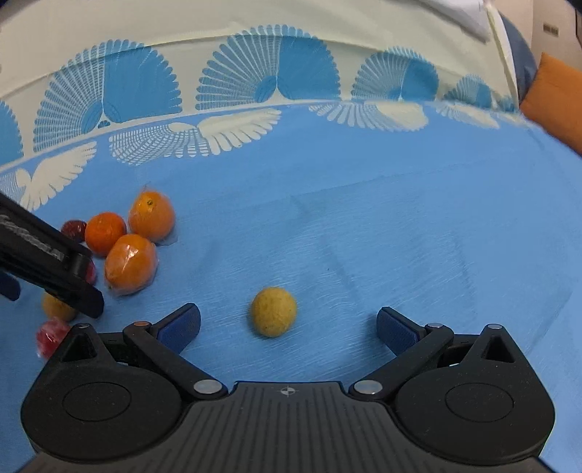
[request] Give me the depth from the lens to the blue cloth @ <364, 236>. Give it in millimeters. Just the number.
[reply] 197
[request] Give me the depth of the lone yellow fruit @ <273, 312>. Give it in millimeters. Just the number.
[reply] 135
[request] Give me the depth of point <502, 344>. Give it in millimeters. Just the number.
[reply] 66
